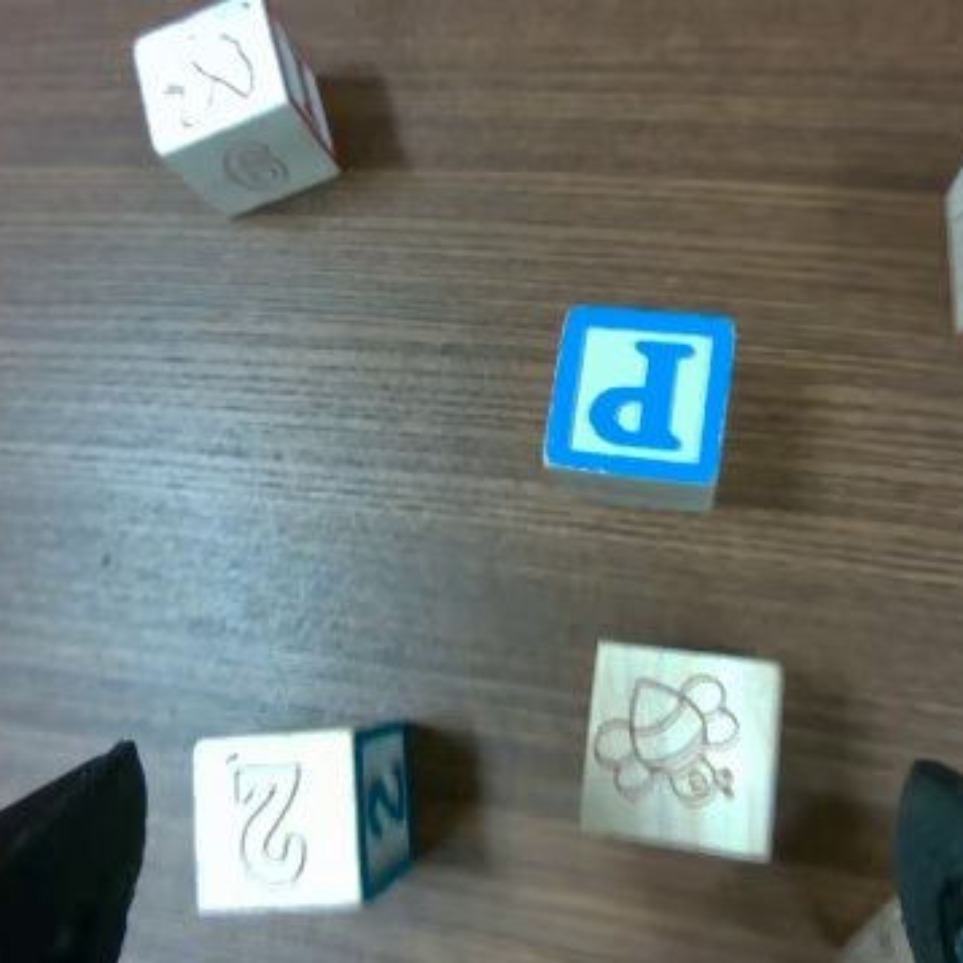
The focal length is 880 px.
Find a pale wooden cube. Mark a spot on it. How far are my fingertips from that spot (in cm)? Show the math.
Where the fingertips would meet: at (517, 802), depth ≈ 9.5 cm
Pale wooden cube: at (679, 781), depth ≈ 13.9 cm
Ahead = object depth − fingertip depth = 13.9 − 9.5 = 4.4 cm
Right of the fingertips ≈ 2.6 cm
Down from the fingertips ≈ 1.3 cm
Straight-line distance = √(ahead² + right² + down²) = √(4.4² + 2.6² + 1.3²) = 5.3 cm
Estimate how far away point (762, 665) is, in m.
0.140
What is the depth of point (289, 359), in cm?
19.9
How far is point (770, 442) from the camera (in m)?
0.175
